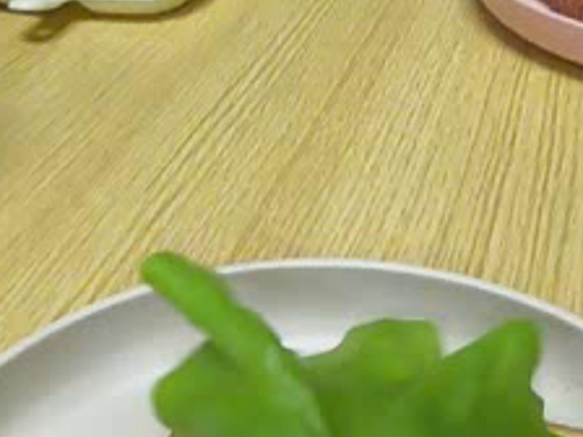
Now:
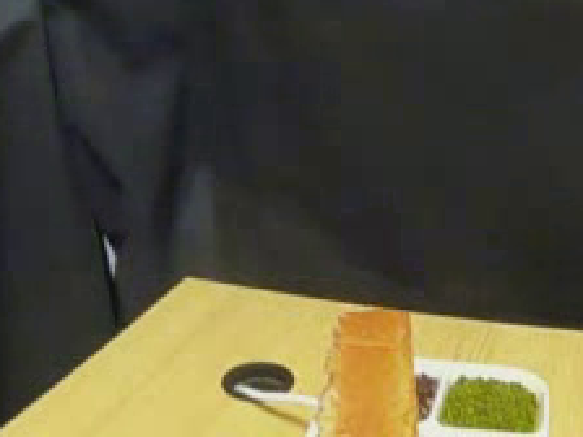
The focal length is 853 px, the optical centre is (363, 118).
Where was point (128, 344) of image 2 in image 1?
out of view
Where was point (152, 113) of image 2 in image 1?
out of view
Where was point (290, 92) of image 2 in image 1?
out of view
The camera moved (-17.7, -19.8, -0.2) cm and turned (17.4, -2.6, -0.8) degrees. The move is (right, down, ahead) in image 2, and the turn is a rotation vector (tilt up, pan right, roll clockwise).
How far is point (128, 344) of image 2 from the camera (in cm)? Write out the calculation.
In image 1: out of view, so can't triangulate
Estimated depth ≈ 67.4 cm
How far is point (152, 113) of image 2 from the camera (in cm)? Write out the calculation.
In image 1: out of view, so can't triangulate
Estimated depth ≈ 98.8 cm
